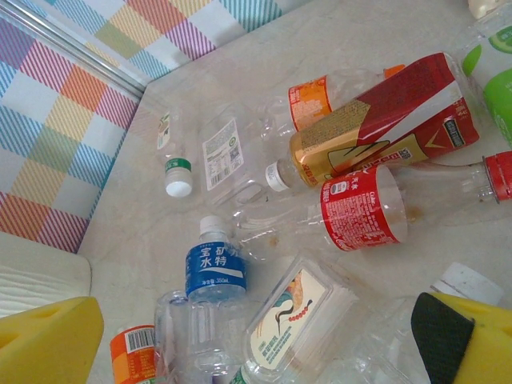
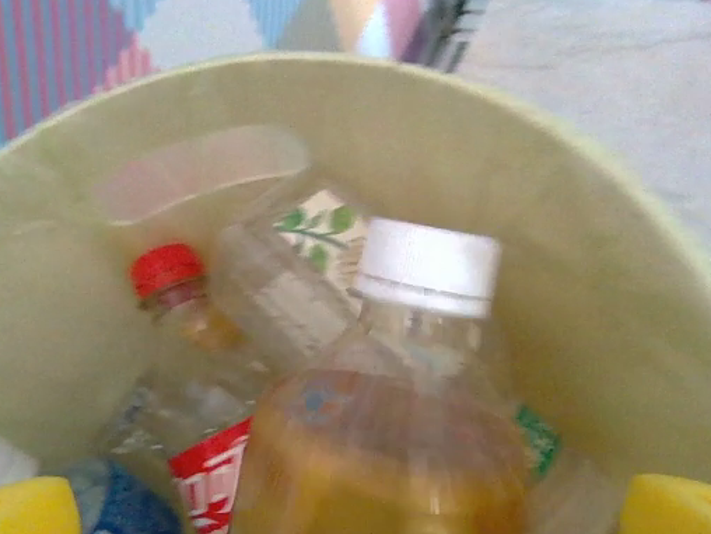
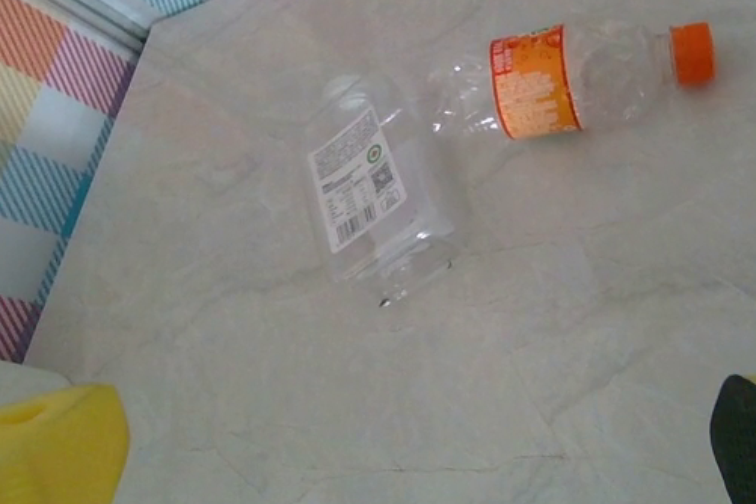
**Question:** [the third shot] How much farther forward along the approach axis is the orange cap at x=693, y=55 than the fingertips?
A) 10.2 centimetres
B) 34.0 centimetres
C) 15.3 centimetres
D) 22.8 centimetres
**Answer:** D

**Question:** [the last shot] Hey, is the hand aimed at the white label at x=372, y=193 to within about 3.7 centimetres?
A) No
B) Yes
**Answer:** A

